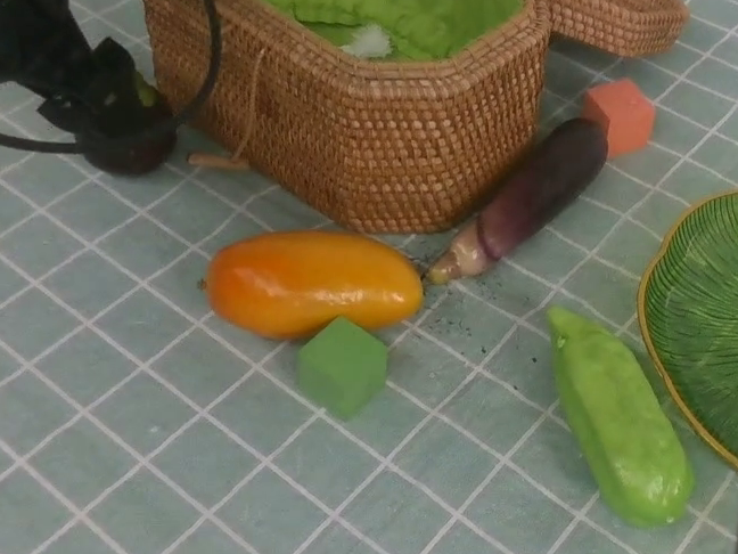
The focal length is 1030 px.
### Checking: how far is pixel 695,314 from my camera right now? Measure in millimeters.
591 mm

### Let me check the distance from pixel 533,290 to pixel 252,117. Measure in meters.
0.203 m

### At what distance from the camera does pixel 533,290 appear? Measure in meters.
0.626 m

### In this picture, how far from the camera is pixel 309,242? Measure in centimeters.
58.7 cm

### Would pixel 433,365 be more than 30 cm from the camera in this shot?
yes

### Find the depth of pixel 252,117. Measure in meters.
0.641 m

